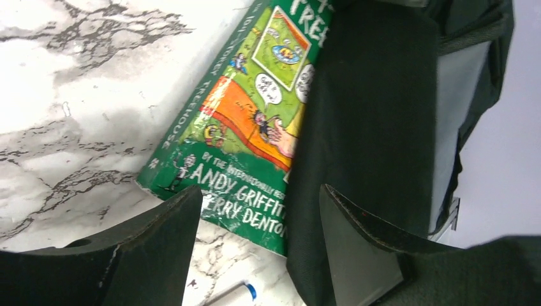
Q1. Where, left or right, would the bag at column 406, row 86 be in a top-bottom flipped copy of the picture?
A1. right

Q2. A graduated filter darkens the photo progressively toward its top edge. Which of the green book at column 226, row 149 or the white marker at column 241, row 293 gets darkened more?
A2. the green book

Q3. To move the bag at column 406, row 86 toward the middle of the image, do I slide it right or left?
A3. left

